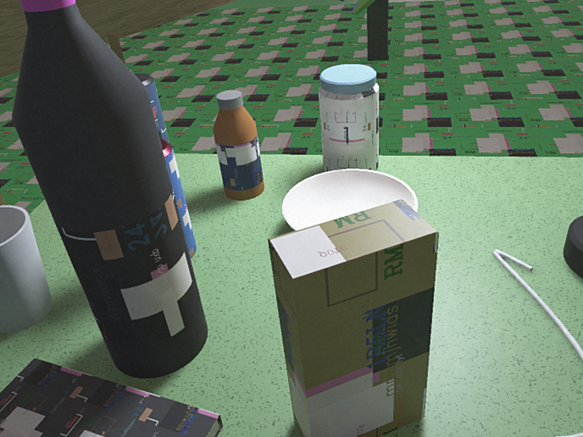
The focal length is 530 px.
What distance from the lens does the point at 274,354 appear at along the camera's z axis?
1.520 feet

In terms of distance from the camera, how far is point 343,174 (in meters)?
0.647

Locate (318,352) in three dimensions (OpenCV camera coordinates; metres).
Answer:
(0.016, 0.080, 0.315)

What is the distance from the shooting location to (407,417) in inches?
15.29

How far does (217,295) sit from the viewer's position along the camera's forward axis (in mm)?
533

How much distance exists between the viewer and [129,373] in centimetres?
45.7

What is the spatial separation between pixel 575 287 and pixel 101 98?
445mm

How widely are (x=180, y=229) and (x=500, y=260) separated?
0.321m

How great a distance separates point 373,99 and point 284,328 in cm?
38.2

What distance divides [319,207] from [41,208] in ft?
1.212

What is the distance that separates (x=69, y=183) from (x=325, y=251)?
0.176 m

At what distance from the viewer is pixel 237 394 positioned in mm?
433

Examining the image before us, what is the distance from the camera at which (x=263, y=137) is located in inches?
101.96

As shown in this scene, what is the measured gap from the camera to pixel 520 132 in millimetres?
2395

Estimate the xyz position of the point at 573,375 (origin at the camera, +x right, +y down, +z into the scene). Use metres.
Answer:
(0.225, 0.125, 0.415)

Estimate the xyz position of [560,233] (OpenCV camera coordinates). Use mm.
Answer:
(292, 16, 562)

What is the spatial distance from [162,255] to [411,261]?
0.193 meters

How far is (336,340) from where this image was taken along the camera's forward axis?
31.5 centimetres
